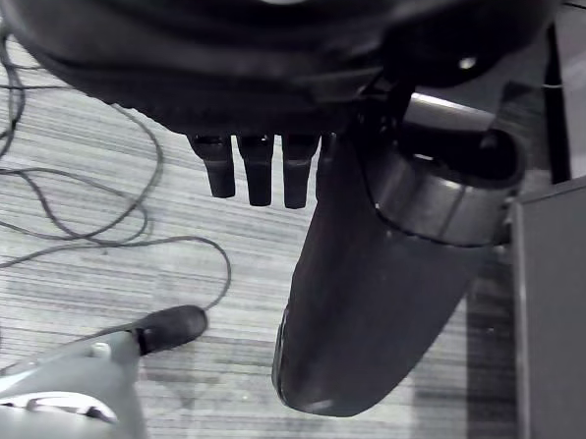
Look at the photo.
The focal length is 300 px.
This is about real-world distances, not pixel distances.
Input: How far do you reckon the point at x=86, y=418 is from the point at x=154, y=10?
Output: approx. 303 mm
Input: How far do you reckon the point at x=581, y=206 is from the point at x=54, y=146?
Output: approx. 890 mm
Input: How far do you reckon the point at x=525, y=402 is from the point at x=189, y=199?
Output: approx. 692 mm
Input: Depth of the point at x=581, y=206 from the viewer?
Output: approx. 432 mm
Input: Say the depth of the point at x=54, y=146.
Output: approx. 581 mm
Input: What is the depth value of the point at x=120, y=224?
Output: approx. 580 mm
